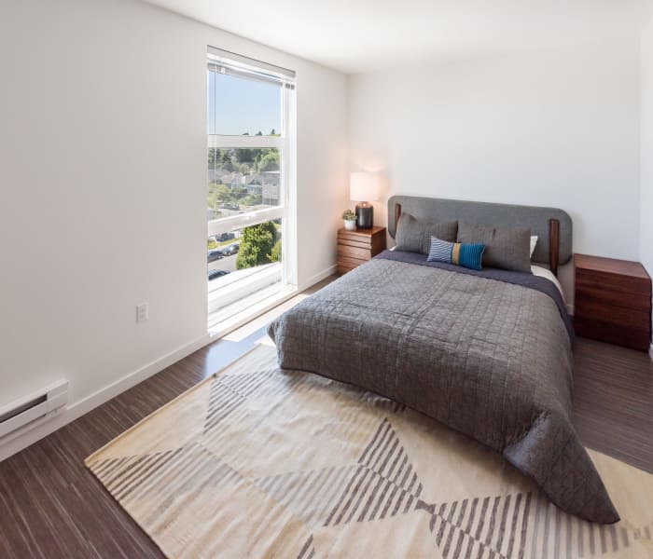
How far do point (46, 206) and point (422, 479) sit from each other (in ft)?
7.49

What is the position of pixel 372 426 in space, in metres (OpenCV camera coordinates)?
(0.26, 0.82, 2.21)

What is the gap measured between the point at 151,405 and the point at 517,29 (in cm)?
362

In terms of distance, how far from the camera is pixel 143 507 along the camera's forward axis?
66.6 inches

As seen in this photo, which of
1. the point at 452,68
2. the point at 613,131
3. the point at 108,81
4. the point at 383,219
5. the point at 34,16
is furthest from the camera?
the point at 383,219

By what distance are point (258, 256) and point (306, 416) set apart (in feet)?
6.68

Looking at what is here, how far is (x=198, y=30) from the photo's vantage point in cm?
273

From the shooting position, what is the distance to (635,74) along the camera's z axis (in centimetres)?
315

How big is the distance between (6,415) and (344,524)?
1685 mm

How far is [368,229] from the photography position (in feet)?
15.3

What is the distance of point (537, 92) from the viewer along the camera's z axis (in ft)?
11.7

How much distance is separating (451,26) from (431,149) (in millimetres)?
1429

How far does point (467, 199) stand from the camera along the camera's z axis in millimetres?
4066

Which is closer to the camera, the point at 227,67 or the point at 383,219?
the point at 227,67

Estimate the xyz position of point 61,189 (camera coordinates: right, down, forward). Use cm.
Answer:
(-138, -47, 207)

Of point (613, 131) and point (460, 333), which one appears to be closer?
point (460, 333)

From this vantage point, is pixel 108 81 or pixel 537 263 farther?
pixel 537 263

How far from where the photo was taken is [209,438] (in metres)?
2.10

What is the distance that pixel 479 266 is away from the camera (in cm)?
342

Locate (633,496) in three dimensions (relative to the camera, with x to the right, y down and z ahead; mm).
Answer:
(1350, 953, 1745)

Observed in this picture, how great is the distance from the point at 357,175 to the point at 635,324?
2.86m

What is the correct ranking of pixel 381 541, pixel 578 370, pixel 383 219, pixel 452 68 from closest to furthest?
1. pixel 381 541
2. pixel 578 370
3. pixel 452 68
4. pixel 383 219

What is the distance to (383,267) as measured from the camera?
3395 millimetres
